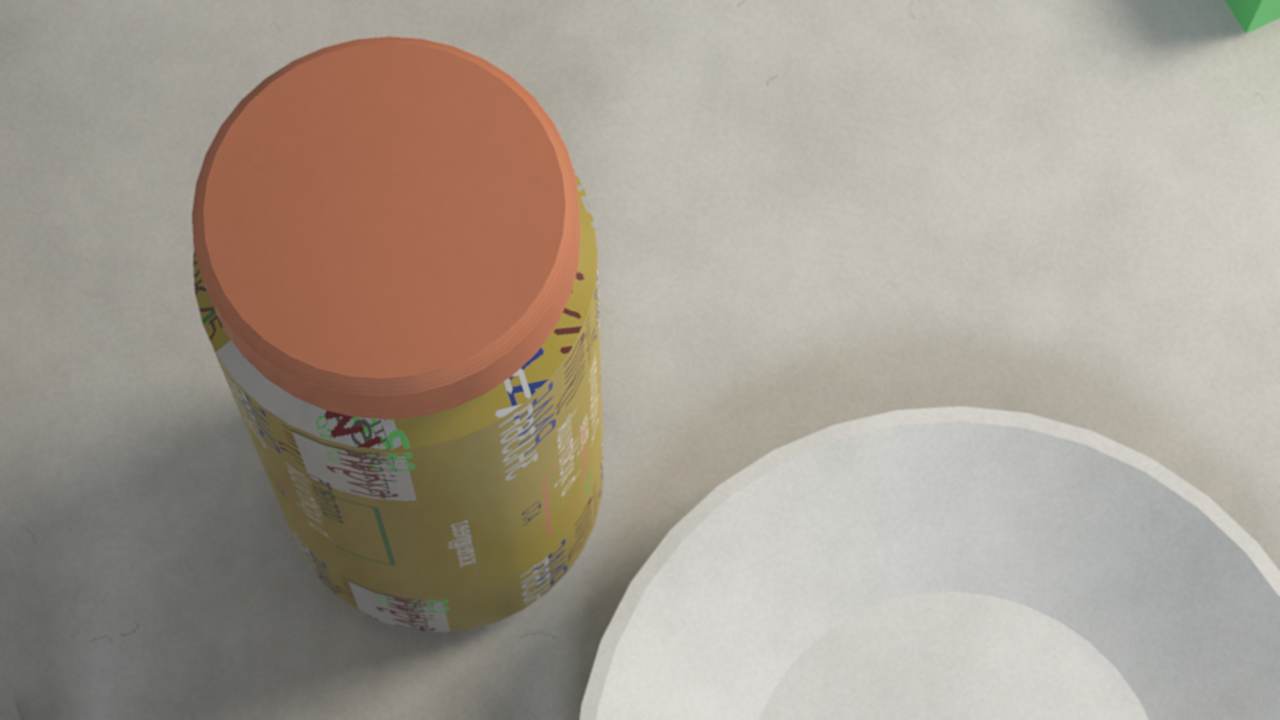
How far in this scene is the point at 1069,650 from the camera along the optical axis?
1.746 ft

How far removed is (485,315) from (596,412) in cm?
8.0

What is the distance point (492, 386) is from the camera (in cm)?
41.5

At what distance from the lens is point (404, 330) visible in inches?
15.94

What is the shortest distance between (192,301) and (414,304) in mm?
163

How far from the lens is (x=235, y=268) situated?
1.338 ft

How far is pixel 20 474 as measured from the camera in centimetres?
54.7

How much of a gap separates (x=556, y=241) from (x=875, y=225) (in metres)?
0.167

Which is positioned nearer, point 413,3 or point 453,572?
point 453,572

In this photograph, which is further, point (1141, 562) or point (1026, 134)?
point (1026, 134)

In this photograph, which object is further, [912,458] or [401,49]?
[912,458]

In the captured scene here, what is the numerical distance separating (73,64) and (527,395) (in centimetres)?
19.4

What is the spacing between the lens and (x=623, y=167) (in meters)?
0.568

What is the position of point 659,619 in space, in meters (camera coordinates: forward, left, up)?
(0.519, -0.004, -0.048)

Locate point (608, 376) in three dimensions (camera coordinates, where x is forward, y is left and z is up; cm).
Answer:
(55.4, 0.6, -0.3)

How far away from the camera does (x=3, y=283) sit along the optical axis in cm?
56.0

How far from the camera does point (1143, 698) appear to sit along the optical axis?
1.735ft

